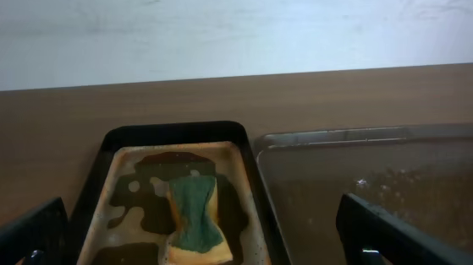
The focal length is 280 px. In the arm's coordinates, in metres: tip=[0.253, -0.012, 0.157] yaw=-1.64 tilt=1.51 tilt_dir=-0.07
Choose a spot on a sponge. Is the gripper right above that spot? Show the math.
Sponge: at (198, 247)
Where the gripper would land: below the image
Offset right in the image ≈ -0.007 m
Offset up in the image ≈ 0.086 m
Image right, in the arm's axes = (cos(yaw), sin(yaw)) = (cos(-1.64), sin(-1.64)) = (-0.069, -0.998)
Image up, in the arm's axes = (-sin(yaw), cos(yaw)) = (0.998, -0.069)
Move = offset right · image right + offset up · image up = -0.007 · (-0.069, -0.998) + 0.086 · (0.998, -0.069) = (0.086, 0.001) m
New position = tip + move = (0.253, -0.012) + (0.086, 0.001) = (0.339, -0.011) m
Length of the move = √(0.086² + 0.001²) = 0.086 m
Lined up (within 0.02 m)? 0.086 ≥ 0.02, so no
